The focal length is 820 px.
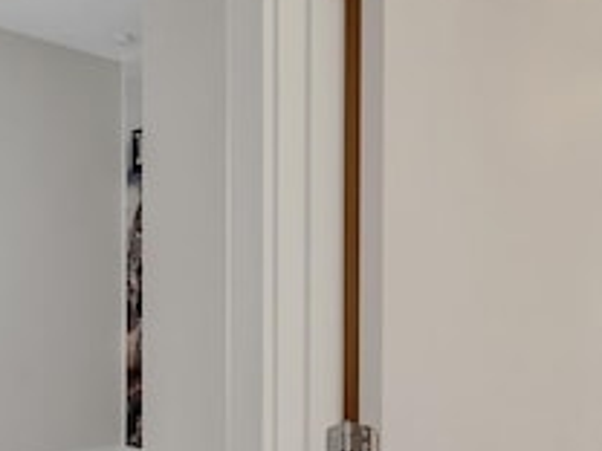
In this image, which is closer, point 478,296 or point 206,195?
point 206,195

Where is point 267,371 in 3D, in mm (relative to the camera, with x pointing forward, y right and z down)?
(882, -38, 161)

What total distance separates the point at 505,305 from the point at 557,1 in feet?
1.69

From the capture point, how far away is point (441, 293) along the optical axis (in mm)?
1062

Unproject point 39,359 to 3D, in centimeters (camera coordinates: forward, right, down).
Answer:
(508, -168, 87)

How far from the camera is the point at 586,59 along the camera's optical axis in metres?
1.45

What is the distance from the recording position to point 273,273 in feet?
2.94

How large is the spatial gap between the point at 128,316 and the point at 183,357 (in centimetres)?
474

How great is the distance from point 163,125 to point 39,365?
4474 millimetres

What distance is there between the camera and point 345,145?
3.25 feet

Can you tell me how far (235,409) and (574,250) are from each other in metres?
0.74

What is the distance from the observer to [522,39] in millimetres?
1264

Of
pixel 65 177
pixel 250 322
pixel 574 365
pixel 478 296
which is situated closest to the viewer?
pixel 250 322

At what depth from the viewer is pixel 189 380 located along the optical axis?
942 millimetres

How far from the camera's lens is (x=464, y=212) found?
1114 millimetres

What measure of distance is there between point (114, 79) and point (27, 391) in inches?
85.9

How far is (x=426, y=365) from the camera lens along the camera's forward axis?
1.02m

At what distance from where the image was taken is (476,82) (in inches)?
45.2

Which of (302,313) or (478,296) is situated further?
(478,296)

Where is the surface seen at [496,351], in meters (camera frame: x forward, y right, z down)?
(1.17, 0.27, 0.18)

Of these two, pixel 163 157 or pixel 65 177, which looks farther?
pixel 65 177

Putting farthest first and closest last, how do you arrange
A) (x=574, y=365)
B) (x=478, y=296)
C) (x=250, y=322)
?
(x=574, y=365) → (x=478, y=296) → (x=250, y=322)

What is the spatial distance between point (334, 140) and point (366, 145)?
0.13ft
